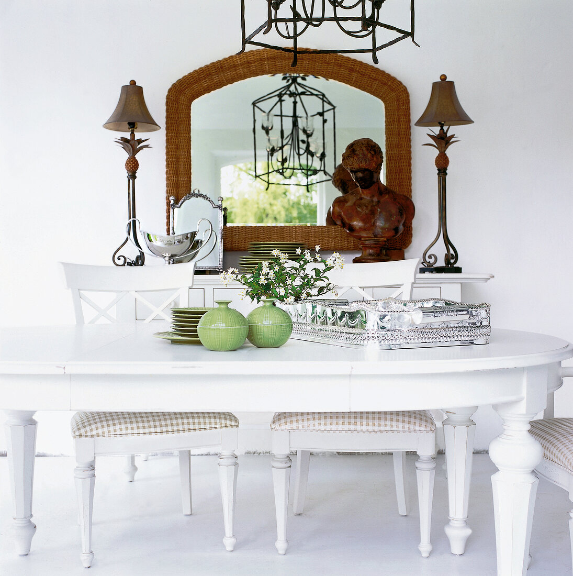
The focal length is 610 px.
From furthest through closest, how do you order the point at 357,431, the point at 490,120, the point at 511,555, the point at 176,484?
1. the point at 490,120
2. the point at 176,484
3. the point at 357,431
4. the point at 511,555

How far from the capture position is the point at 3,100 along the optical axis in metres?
3.11

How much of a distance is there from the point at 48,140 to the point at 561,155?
8.66 ft

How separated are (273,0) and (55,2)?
2.06 meters

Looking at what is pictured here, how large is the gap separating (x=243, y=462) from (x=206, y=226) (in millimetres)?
1167

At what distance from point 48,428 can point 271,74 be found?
215 cm

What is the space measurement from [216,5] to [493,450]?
2672 millimetres

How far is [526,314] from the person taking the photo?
3.14 meters

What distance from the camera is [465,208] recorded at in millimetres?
3133

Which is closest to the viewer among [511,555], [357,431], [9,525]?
[511,555]

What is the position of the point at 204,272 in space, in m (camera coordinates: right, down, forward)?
(-0.40, -0.08, 2.94)

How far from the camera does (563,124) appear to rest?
3139mm

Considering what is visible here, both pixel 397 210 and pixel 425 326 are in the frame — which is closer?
pixel 425 326

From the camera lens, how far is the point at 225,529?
195 cm

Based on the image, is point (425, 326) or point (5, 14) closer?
point (425, 326)

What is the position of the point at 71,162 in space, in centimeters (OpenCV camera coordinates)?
(-110, -65, 312)

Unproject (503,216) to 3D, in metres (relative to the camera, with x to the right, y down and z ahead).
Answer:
(1.12, -0.37, 3.13)

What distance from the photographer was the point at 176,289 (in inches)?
107

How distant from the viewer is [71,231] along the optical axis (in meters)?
3.11

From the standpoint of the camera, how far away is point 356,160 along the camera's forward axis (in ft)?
9.49

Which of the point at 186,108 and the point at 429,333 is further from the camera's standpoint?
the point at 186,108

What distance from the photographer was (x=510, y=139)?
313cm

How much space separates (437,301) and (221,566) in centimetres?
106
